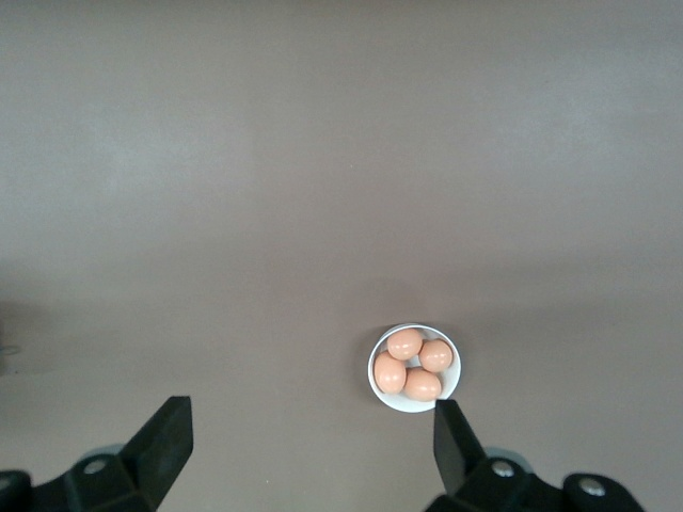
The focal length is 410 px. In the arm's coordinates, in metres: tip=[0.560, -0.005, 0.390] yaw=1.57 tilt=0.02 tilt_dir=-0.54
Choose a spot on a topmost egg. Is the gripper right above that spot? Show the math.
Topmost egg: at (403, 344)
Going straight down, the gripper lands at: (336, 263)
Offset right in the picture ≈ 0.084 m
Offset up in the picture ≈ -0.095 m
Picture right, in the arm's axes = (cos(yaw), sin(yaw)) = (cos(1.57), sin(1.57)) = (0.001, 1.000)
Picture up, in the arm's axes = (-sin(yaw), cos(yaw)) = (-1.000, 0.001)
Move = offset right × picture right + offset up × picture up = 0.084 × (0.001, 1.000) + (-0.095) × (-1.000, 0.001) = (0.095, 0.084) m
New position = tip + move = (0.560, -0.005) + (0.095, 0.084) = (0.655, 0.079) m
Length of the move = √(0.095² + 0.084²) = 0.127 m
Lined up (within 0.02 m)? 0.127 ≥ 0.02, so no
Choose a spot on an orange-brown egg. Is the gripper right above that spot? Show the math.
Orange-brown egg: at (423, 384)
Going straight down, the gripper lands at: (336, 263)
Offset right in the picture ≈ 0.108 m
Offset up in the picture ≈ -0.149 m
Picture right, in the arm's axes = (cos(yaw), sin(yaw)) = (cos(1.57), sin(1.57)) = (0.001, 1.000)
Picture up, in the arm's axes = (-sin(yaw), cos(yaw)) = (-1.000, 0.001)
Move = offset right × picture right + offset up × picture up = 0.108 × (0.001, 1.000) + (-0.149) × (-1.000, 0.001) = (0.149, 0.108) m
New position = tip + move = (0.560, -0.005) + (0.149, 0.108) = (0.709, 0.103) m
Length of the move = √(0.149² + 0.108²) = 0.184 m
Lined up (within 0.02 m)? 0.184 ≥ 0.02, so no
